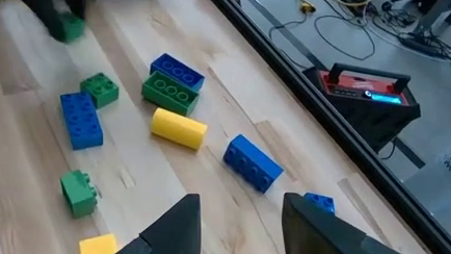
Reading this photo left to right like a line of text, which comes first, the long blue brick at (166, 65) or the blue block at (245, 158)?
the long blue brick
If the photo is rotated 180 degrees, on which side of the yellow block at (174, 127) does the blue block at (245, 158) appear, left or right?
left
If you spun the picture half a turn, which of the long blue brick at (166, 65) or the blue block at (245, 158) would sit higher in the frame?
the blue block
